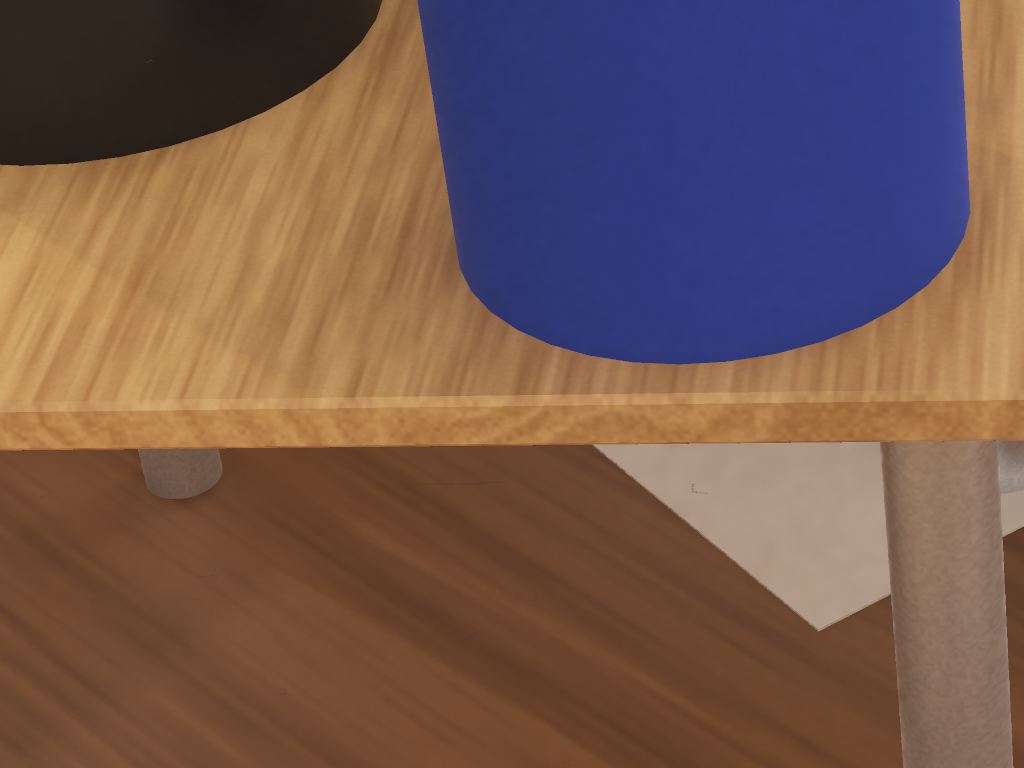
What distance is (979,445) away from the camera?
0.420 metres

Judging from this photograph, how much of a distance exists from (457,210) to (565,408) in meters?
0.034

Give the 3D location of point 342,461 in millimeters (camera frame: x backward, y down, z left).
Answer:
(-642, 16, 34)

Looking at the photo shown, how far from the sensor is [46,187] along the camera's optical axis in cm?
47.0

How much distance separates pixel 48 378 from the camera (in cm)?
42.8

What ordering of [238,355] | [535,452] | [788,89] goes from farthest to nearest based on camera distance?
[535,452] > [238,355] > [788,89]

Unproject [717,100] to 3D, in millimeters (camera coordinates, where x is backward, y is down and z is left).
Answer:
(-390, -35, -25)

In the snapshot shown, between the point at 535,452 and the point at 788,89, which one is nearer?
the point at 788,89

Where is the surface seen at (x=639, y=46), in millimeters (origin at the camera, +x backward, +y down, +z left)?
(-386, -41, -15)

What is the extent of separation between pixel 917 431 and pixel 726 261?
3.2 centimetres

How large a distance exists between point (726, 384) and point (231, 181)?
94 millimetres

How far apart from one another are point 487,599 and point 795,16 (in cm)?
23.4

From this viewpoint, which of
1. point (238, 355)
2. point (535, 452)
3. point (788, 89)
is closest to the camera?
point (788, 89)

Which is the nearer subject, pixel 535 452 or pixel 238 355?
pixel 238 355

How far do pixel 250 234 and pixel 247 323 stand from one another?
23mm

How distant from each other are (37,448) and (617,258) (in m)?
0.084

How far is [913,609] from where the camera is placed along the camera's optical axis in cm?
43.6

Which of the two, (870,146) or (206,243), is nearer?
(870,146)

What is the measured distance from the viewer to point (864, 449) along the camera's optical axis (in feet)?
2.044

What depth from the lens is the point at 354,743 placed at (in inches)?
22.47

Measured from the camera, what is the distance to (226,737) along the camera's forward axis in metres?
0.576

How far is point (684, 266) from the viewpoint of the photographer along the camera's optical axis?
1.324ft

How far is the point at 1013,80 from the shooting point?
1.512 ft
